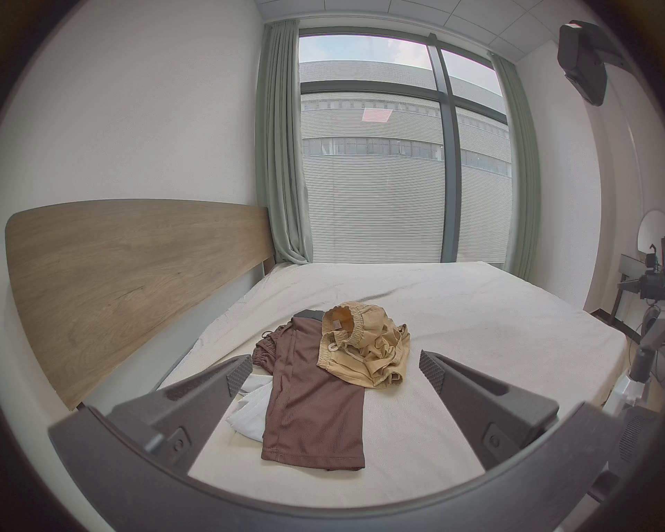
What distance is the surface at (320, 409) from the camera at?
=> About 31.3 cm
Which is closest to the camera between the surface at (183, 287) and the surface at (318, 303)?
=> The surface at (183, 287)
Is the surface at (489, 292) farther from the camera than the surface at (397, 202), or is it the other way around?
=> The surface at (397, 202)
